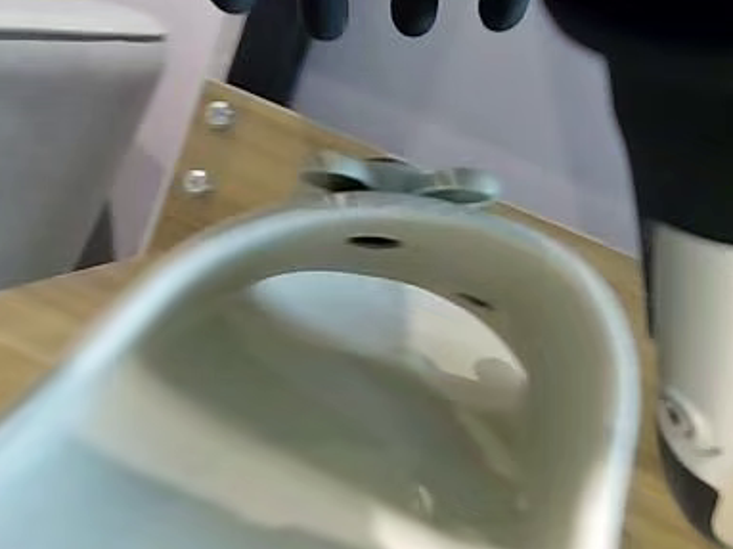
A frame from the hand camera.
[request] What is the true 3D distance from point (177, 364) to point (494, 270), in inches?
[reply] Close to 4 inches.
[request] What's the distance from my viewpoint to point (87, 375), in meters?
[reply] I'd say 0.14 meters.
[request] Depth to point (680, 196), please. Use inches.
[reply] Its depth is about 3 inches.
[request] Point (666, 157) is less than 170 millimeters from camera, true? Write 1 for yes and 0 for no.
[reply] 1
